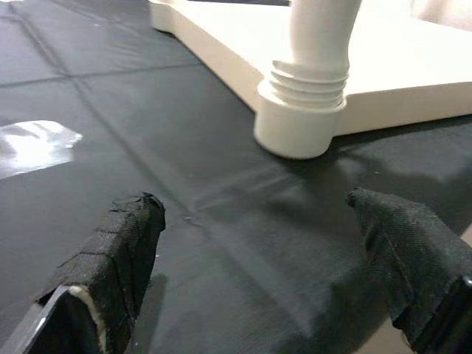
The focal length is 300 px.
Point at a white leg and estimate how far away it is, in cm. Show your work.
Location: (302, 106)
Endpoints: (271, 71), (345, 81)
Apparent size = sqrt((345 - 271)^2 + (81 - 71)^2) = 75 px
Real size ≈ 4.2 cm
Distance = focal length * real size / apparent size = 300 * 4.2 / 75 = 16.8 cm
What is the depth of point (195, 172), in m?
0.168
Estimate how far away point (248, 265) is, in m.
0.124
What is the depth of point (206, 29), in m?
0.294
